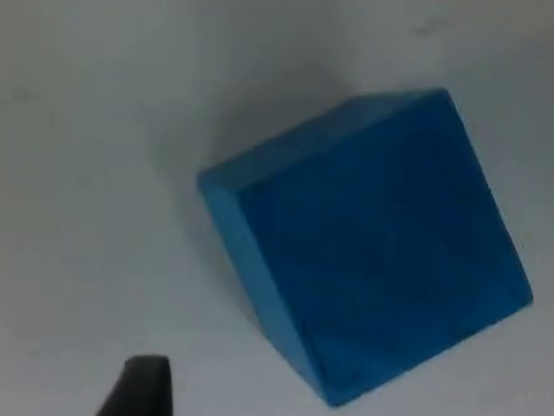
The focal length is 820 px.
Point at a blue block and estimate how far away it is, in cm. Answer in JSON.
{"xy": [367, 240], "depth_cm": 16.7}
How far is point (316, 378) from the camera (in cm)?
16.9
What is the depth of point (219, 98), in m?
0.212
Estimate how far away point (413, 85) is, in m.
0.221
